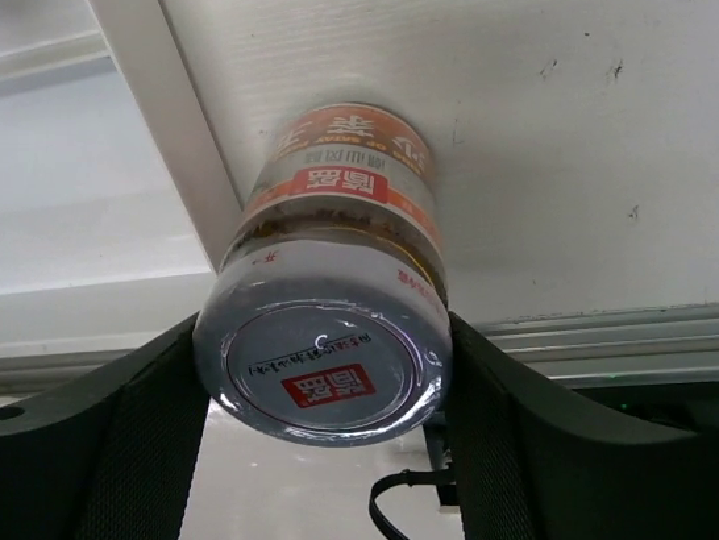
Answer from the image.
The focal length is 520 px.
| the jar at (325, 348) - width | 56 mm. |
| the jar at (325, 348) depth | 113 mm. |
